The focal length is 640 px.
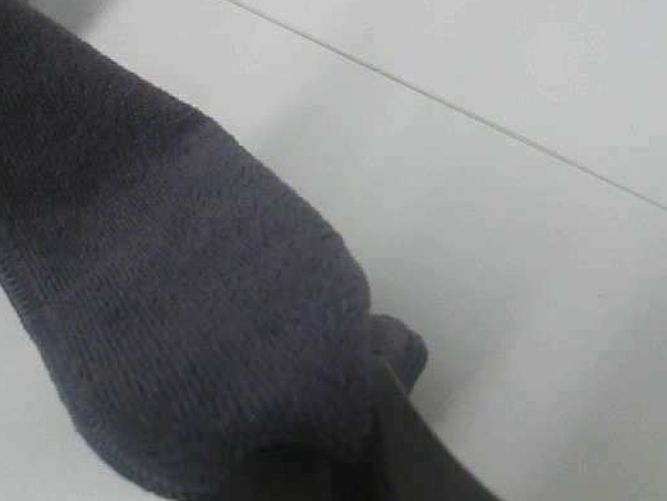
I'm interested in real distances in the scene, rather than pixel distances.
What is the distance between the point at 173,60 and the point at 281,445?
0.513m

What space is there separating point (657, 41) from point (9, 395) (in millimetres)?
577

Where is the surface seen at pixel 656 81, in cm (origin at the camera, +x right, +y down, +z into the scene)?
(26.7, -14.0, 52.6)

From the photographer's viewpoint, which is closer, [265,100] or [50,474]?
[50,474]

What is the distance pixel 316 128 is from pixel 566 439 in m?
0.295

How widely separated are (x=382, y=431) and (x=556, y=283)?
1.343 feet

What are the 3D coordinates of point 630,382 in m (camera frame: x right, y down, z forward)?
(0.203, 0.090, 0.441)

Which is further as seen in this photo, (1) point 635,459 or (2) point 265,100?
(2) point 265,100

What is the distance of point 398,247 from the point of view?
1.575ft

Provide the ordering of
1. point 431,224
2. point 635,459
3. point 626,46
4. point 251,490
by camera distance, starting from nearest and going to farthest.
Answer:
point 251,490 → point 635,459 → point 431,224 → point 626,46

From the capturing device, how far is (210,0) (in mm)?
568

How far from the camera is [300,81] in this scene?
1.758ft

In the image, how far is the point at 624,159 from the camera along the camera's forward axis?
0.502m

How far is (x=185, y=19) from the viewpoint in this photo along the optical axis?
1.840 feet

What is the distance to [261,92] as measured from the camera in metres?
0.532

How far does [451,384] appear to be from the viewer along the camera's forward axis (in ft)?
1.454

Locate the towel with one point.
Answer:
[152, 260]

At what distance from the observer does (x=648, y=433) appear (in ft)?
1.406
